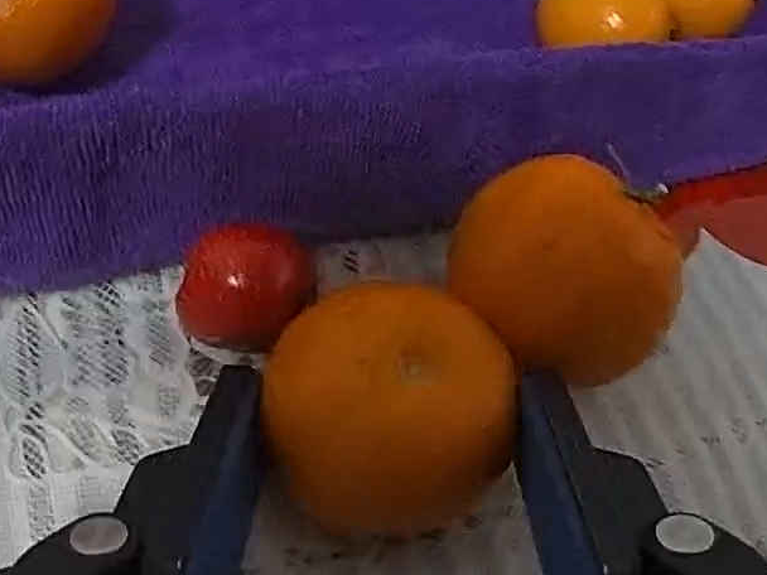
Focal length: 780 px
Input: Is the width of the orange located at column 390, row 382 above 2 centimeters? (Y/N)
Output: Y
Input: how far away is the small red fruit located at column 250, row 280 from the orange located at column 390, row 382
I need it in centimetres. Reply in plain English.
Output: Roughly 3.0 centimeters in a straight line.
